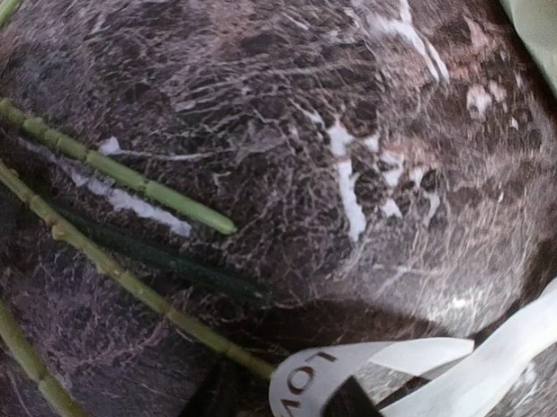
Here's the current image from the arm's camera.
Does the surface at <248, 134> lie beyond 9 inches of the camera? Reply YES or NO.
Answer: NO
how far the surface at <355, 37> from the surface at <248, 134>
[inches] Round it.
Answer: 2 inches
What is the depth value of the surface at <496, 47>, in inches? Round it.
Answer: 4 inches
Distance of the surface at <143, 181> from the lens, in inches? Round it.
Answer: 4 inches
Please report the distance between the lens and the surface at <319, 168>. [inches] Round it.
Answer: 4 inches
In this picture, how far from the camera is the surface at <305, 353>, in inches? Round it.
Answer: 4 inches
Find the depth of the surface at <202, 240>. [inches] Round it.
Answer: 4 inches
